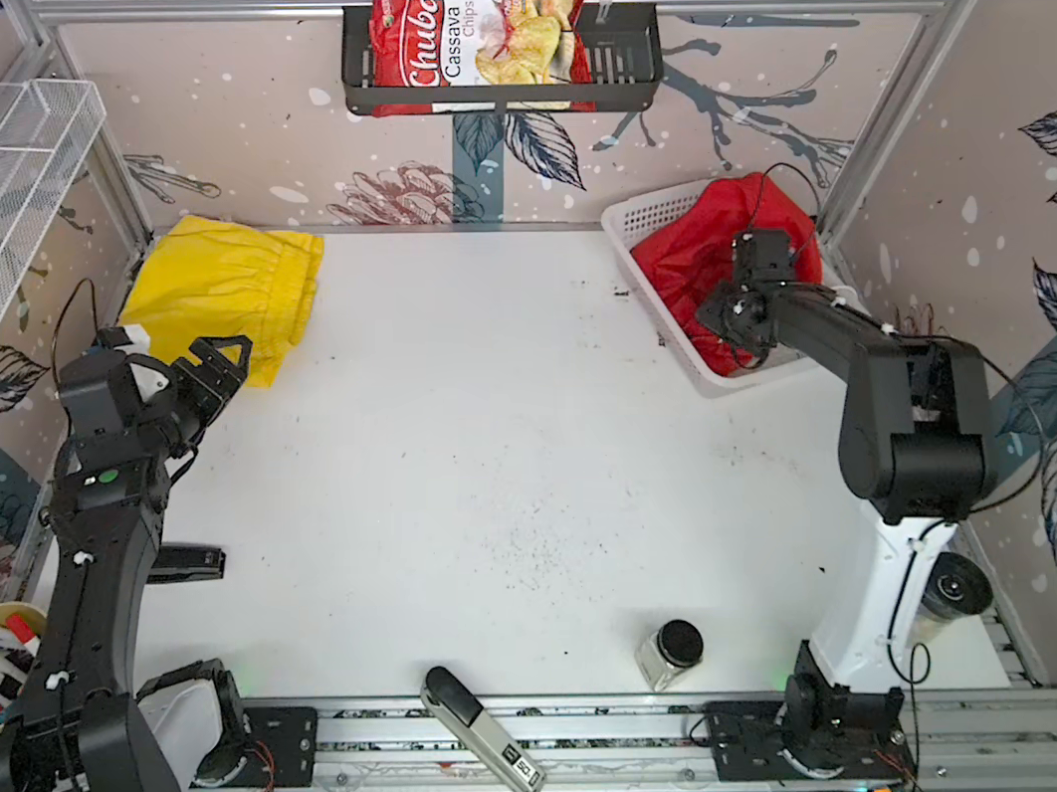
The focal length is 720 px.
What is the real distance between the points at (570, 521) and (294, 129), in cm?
72.0
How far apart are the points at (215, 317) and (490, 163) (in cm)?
50.8
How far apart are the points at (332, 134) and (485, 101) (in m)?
0.323
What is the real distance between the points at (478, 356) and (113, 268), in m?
0.656
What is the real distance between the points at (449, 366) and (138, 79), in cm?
63.1
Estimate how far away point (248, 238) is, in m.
1.164
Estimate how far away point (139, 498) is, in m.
0.578
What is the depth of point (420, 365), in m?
1.081
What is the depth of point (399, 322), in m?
1.100
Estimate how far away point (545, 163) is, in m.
1.221
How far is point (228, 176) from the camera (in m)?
1.221
